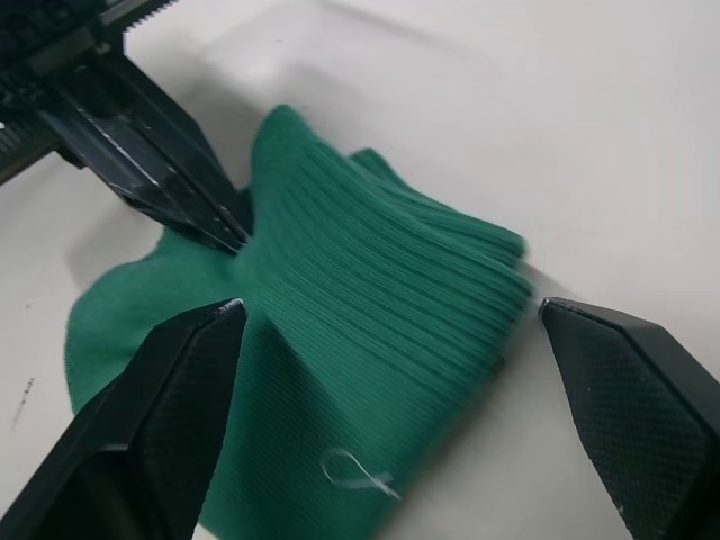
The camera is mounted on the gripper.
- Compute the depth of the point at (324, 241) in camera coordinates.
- 10.8cm.
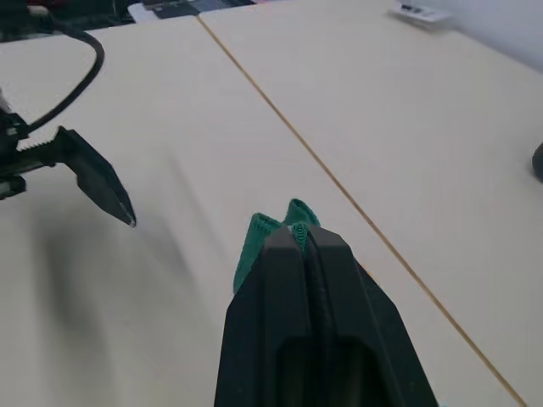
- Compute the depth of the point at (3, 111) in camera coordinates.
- 18.9cm.
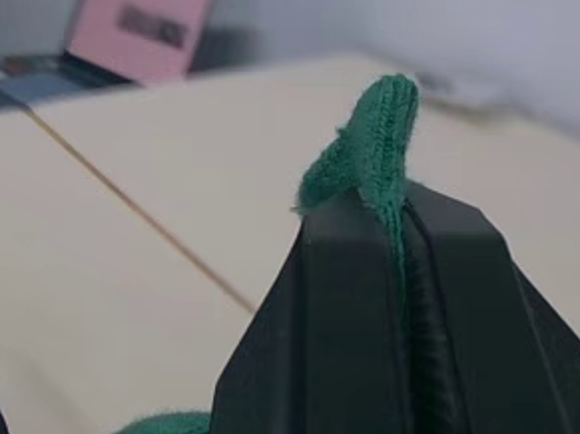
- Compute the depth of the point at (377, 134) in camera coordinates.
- 9.6cm.
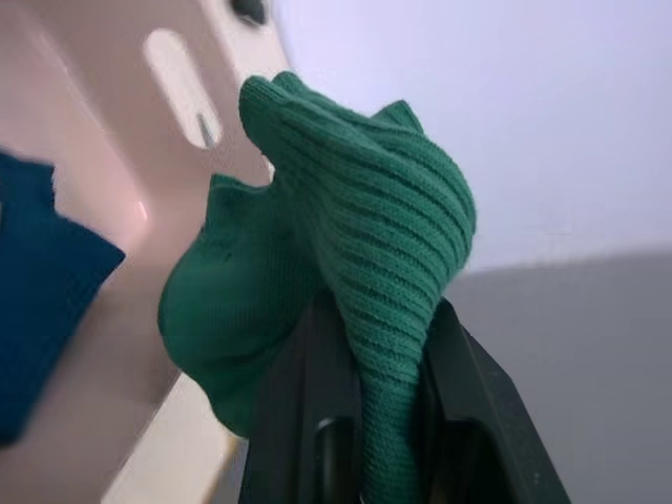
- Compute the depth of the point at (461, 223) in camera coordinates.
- 6.8cm.
